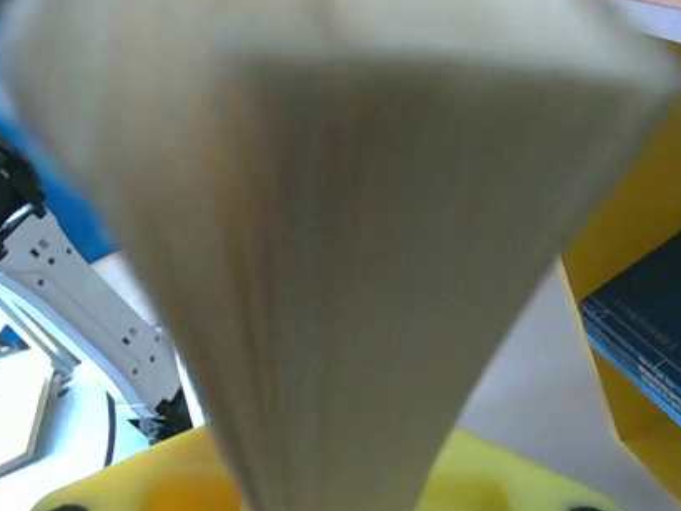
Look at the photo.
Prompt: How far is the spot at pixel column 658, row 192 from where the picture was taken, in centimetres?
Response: 41.3 centimetres, roughly.

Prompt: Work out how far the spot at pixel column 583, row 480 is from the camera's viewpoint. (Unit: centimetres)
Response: Its depth is about 53.1 centimetres.

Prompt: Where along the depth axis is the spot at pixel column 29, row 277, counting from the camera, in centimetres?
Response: About 48.1 centimetres from the camera.

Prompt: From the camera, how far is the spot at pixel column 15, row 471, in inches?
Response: The camera is 32.1 inches from the spot at pixel column 15, row 471.

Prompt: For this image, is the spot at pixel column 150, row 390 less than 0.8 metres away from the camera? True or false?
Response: true

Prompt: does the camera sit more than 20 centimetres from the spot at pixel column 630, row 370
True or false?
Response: true

